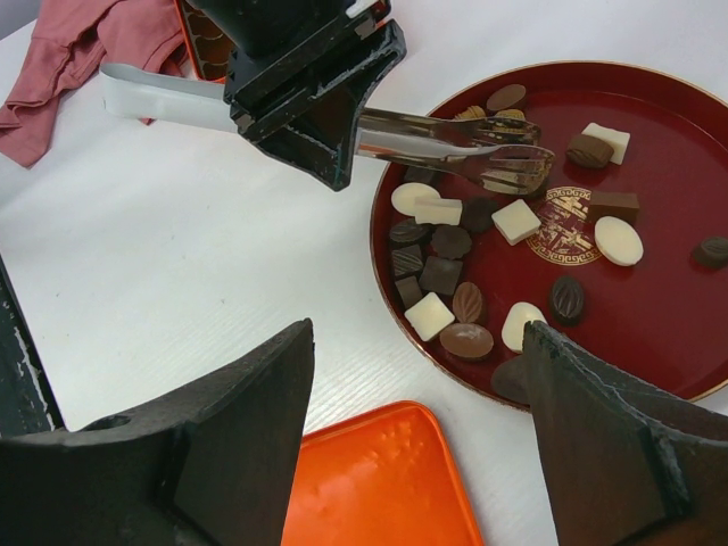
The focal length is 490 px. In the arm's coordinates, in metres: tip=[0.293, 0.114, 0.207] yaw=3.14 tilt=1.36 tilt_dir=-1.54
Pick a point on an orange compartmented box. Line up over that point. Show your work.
Orange compartmented box: pixel (379, 494)
Going straight down, the gripper lands at: (467, 436)
Gap right in the picture ≈ -0.057 m
Gap up in the picture ≈ -0.035 m
Picture right, in the arm's axes = (cos(yaw), sin(yaw)) = (cos(3.14), sin(3.14)) = (-1.000, 0.002)
Picture up, in the arm's axes = (-sin(yaw), cos(yaw)) = (-0.002, -1.000)
Move = gap right × picture right + gap up × picture up = -0.057 × (-1.000, 0.002) + (-0.035) × (-0.002, -1.000) = (0.057, 0.035) m
Target = tip + move = (0.293, 0.114) + (0.057, 0.035) = (0.350, 0.149) m
Length of the move = √(0.057² + 0.035²) = 0.067 m
Already lined up (within 0.02 m)? 0.067 ≥ 0.02, so no
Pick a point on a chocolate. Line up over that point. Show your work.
Chocolate: pixel (465, 338)
Going straight down, the gripper lands at: (467, 436)
Gap right in the picture ≈ 0.003 m
Gap up in the picture ≈ 0.060 m
Picture right, in the arm's axes = (cos(yaw), sin(yaw)) = (cos(3.14), sin(3.14)) = (-1.000, 0.002)
Picture up, in the arm's axes = (-sin(yaw), cos(yaw)) = (-0.002, -1.000)
Move = gap right × picture right + gap up × picture up = 0.003 × (-1.000, 0.002) + 0.060 × (-0.002, -1.000) = (-0.003, -0.060) m
Target = tip + move = (0.293, 0.114) + (-0.003, -0.060) = (0.290, 0.054) m
Length of the move = √((-0.003)² + (-0.060)²) = 0.060 m
Already lined up (within 0.02 m)? 0.060 ≥ 0.02, so no
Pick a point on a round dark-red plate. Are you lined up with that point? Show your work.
Round dark-red plate: pixel (684, 321)
Going straight down, the gripper lands at: (467, 436)
Gap right in the picture ≈ 0.150 m
Gap up in the picture ≈ 0.069 m
Picture right, in the arm's axes = (cos(yaw), sin(yaw)) = (cos(3.14), sin(3.14)) = (-1.000, 0.002)
Picture up, in the arm's axes = (-sin(yaw), cos(yaw)) = (-0.002, -1.000)
Move = gap right × picture right + gap up × picture up = 0.150 × (-1.000, 0.002) + 0.069 × (-0.002, -1.000) = (-0.150, -0.069) m
Target = tip + move = (0.293, 0.114) + (-0.150, -0.069) = (0.143, 0.045) m
Length of the move = √((-0.150)² + (-0.069)²) = 0.165 m
Lined up (within 0.02 m)? 0.165 ≥ 0.02, so no
